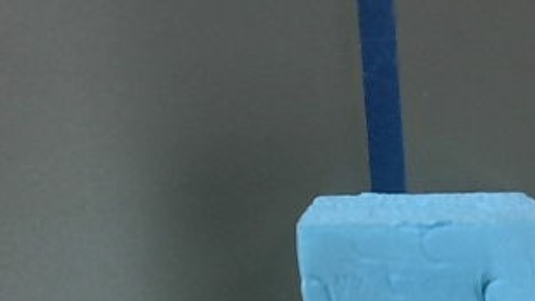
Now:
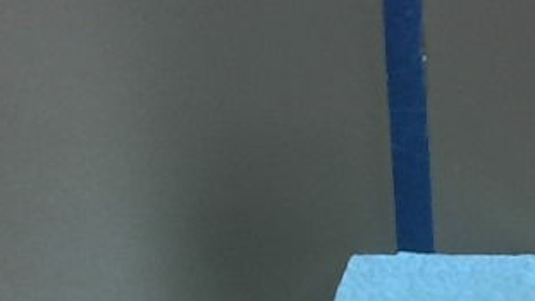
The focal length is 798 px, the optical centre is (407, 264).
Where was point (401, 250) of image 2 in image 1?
[374, 177]
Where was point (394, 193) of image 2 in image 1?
[366, 121]
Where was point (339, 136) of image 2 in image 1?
[312, 66]
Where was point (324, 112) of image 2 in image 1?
[297, 42]
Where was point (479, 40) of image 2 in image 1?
out of view
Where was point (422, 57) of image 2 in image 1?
out of view
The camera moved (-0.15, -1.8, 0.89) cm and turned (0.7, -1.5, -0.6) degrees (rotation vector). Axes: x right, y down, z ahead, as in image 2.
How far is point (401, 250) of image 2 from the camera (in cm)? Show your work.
Match in image 1: (374, 177)
Lens distortion: small
Without the rotation = (374, 177) rotated by (-0.7, 1.5, 0.6) degrees = (396, 187)
Disparity in y = 187 - 250 = -63 px
Pixels from centre = 187 - 264 = -77 px
Depth = (focal length · move down - pixels from centre · move ahead) / disparity = (798 · (-1.8) - (-77) · 0.89) / (-63) = (-1436.4 - (-68.53)) / (-63) = -1367.87 / (-63) = 21.7 cm
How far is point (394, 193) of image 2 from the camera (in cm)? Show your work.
Match in image 1: (366, 121)
Lens distortion: small
Without the rotation = (366, 121) rotated by (-0.7, 1.5, 0.6) degrees = (388, 131)
Disparity in y = 131 - 193 = -62 px
Pixels from centre = 131 - 264 = -133 px
Depth = (focal length · move down - pixels from centre · move ahead) / disparity = (798 · (-1.8) - (-133) · 0.89) / (-62) = (-1436.4 - (-118.37)) / (-62) = -1318.03 / (-62) = 21.3 cm
